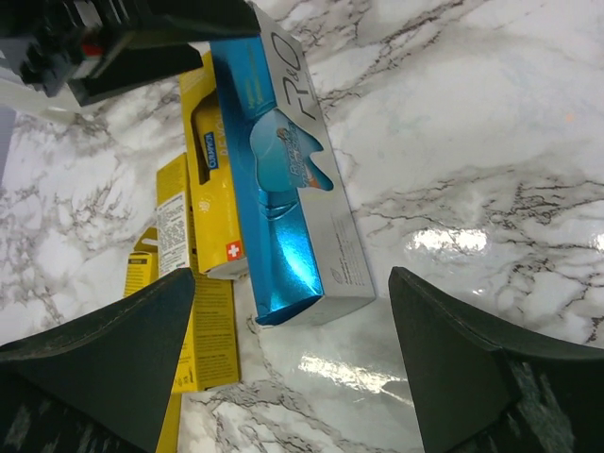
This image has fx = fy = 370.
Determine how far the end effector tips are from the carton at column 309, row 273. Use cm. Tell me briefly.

The separation between the fingertips and the carton at column 309, row 273 measures 1.7 cm.

